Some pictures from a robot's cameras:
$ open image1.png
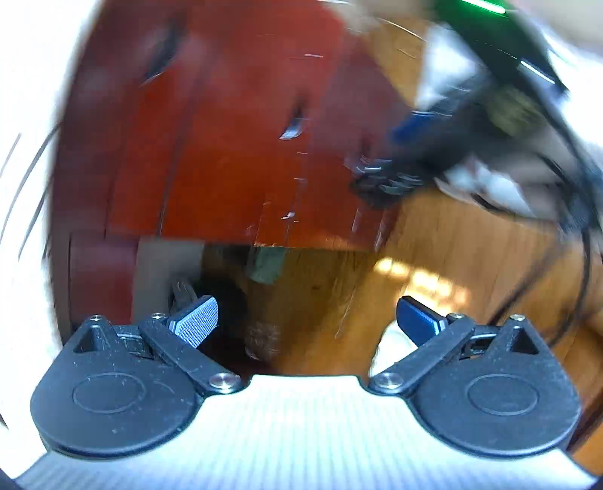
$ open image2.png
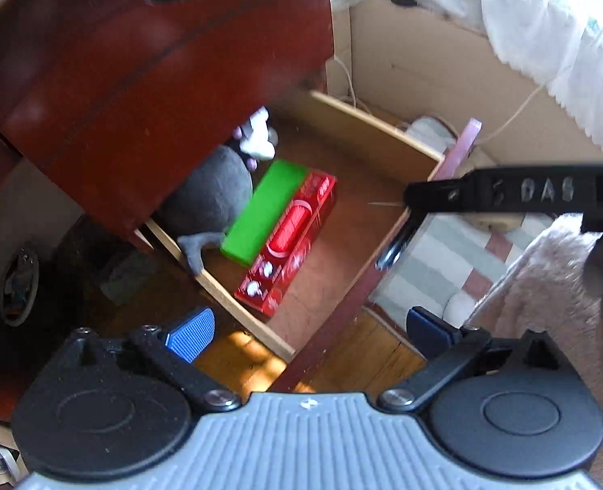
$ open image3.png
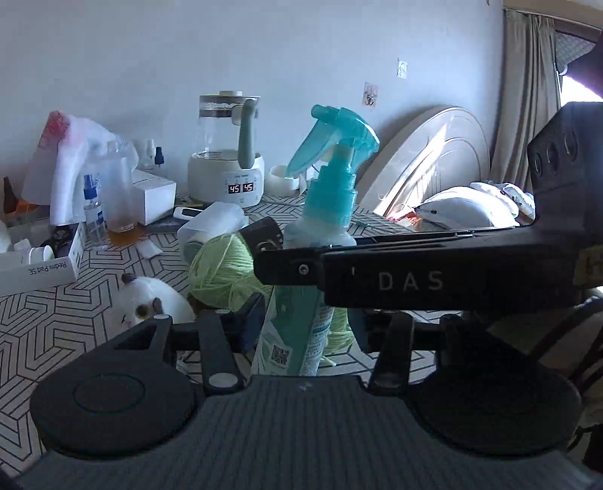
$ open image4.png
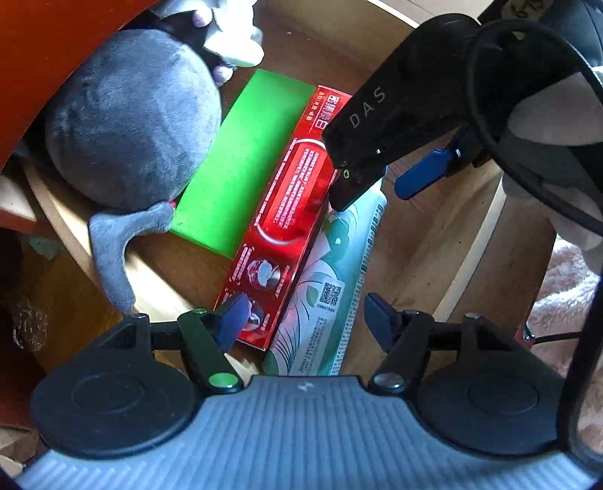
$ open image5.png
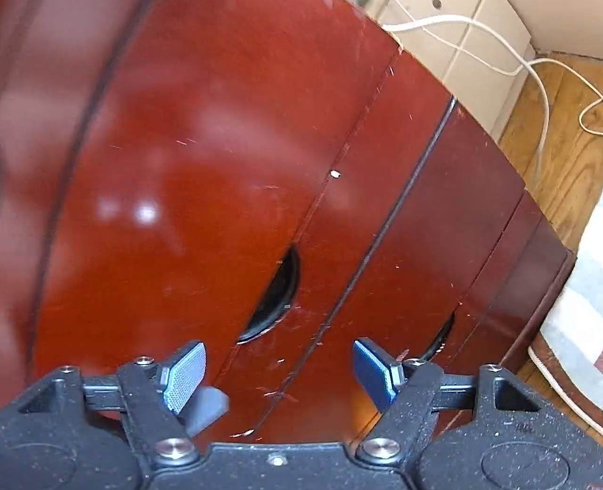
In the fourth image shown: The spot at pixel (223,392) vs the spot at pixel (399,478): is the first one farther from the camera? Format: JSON {"value": true}
